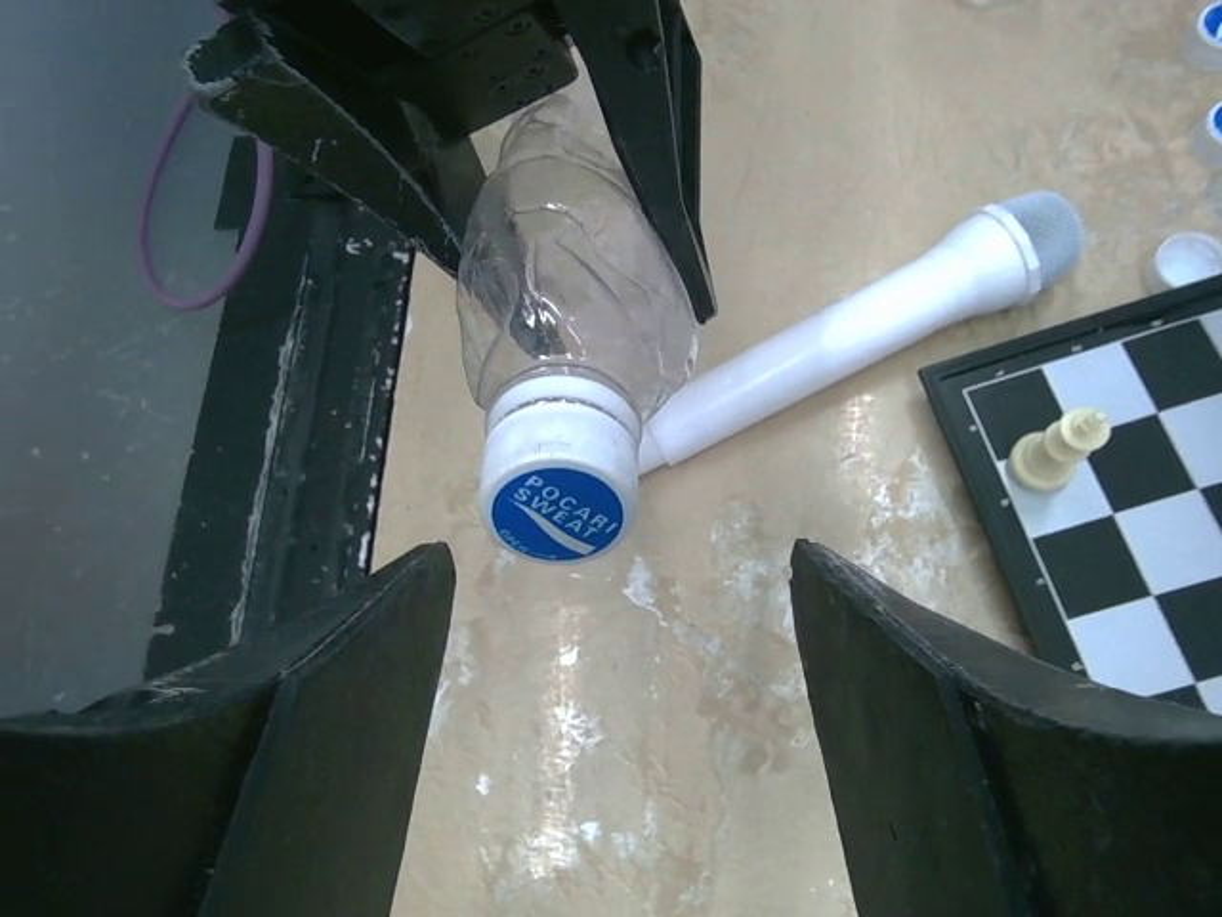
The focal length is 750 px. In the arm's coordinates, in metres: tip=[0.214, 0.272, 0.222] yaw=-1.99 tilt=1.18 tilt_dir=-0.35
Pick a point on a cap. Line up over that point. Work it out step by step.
Cap: at (558, 478)
Where the gripper would land: (618, 560)
Offset right in the image ≈ -0.008 m
Offset up in the image ≈ 0.011 m
Image right, in the arm's axes = (cos(yaw), sin(yaw)) = (cos(-1.99), sin(-1.99)) = (-0.407, -0.913)
Image up, in the arm's axes = (-sin(yaw), cos(yaw)) = (0.913, -0.407)
Move = offset right * image right + offset up * image up = -0.008 * (-0.407, -0.913) + 0.011 * (0.913, -0.407) = (0.013, 0.003) m
Target = tip + move = (0.214, 0.272) + (0.013, 0.003) = (0.227, 0.275) m
Distance to move = sqrt(0.013^2 + 0.003^2) = 0.013 m
Lined up before moving (within 0.02 m)? 0.013 < 0.02, so yes
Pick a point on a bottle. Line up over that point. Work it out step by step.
Bottle: at (575, 310)
Where the gripper would land: (618, 560)
Offset right in the image ≈ -0.008 m
Offset up in the image ≈ 0.051 m
Image right, in the arm's axes = (cos(yaw), sin(yaw)) = (cos(-1.99), sin(-1.99)) = (-0.407, -0.913)
Image up, in the arm's axes = (-sin(yaw), cos(yaw)) = (0.913, -0.407)
Move = offset right * image right + offset up * image up = -0.008 * (-0.407, -0.913) + 0.051 * (0.913, -0.407) = (0.050, -0.013) m
Target = tip + move = (0.214, 0.272) + (0.050, -0.013) = (0.264, 0.259) m
Distance to move = sqrt(0.050^2 + (-0.013)^2) = 0.052 m
Lined up before moving (within 0.02 m)? 0.052 >= 0.02, so no
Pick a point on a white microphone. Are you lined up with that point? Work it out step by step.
White microphone: at (1016, 247)
Where the gripper would land: (618, 560)
Offset right in the image ≈ 0.147 m
Offset up in the image ≈ 0.160 m
Image right, in the arm's axes = (cos(yaw), sin(yaw)) = (cos(-1.99), sin(-1.99)) = (-0.407, -0.913)
Image up, in the arm's axes = (-sin(yaw), cos(yaw)) = (0.913, -0.407)
Move = offset right * image right + offset up * image up = 0.147 * (-0.407, -0.913) + 0.160 * (0.913, -0.407) = (0.086, -0.199) m
Target = tip + move = (0.214, 0.272) + (0.086, -0.199) = (0.300, 0.073) m
Distance to move = sqrt(0.086^2 + (-0.199)^2) = 0.217 m
Lined up (within 0.02 m)? 0.217 >= 0.02, so no
